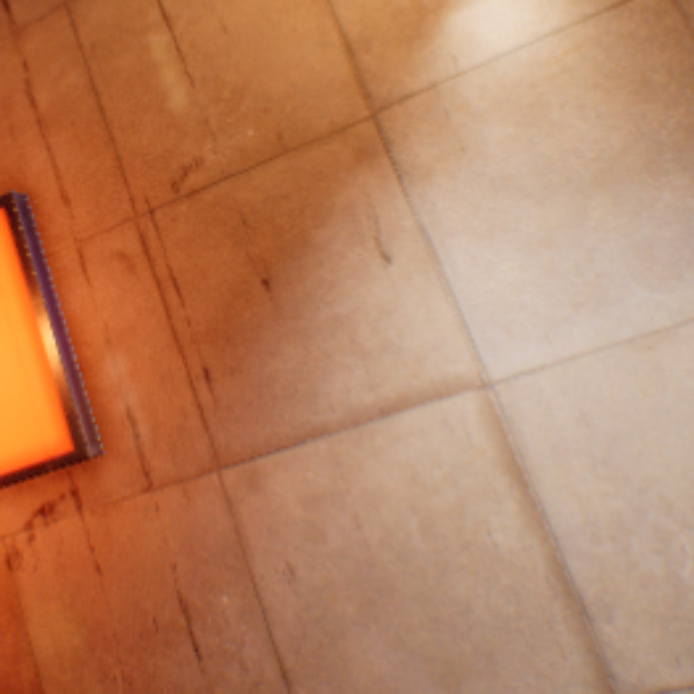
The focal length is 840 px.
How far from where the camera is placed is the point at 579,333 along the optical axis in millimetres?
4490

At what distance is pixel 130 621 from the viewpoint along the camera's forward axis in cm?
496

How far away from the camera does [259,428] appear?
478 cm

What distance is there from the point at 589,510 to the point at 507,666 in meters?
0.85

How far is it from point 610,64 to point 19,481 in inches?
158

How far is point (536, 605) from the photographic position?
4587 millimetres

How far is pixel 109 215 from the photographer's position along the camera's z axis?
4883 millimetres

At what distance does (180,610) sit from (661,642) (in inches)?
91.9

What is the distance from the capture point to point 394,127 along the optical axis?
458 cm

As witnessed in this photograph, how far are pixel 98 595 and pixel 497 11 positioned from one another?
3.92m

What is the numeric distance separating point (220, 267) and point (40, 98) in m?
1.64

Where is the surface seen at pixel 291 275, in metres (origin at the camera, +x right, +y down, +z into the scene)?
(-0.33, -0.41, 4.71)

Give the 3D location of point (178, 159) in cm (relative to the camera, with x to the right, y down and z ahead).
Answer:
(-99, -110, 480)

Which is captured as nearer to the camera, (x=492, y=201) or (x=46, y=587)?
(x=492, y=201)

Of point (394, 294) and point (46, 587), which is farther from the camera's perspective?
point (46, 587)

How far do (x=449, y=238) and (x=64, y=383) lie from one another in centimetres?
229

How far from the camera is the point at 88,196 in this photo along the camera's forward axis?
16.1 ft

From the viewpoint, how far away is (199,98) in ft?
15.6

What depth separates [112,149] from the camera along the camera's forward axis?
4.86 m

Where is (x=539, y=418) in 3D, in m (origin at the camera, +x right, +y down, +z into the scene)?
(0.87, 0.30, 4.54)

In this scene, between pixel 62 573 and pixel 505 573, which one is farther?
pixel 62 573
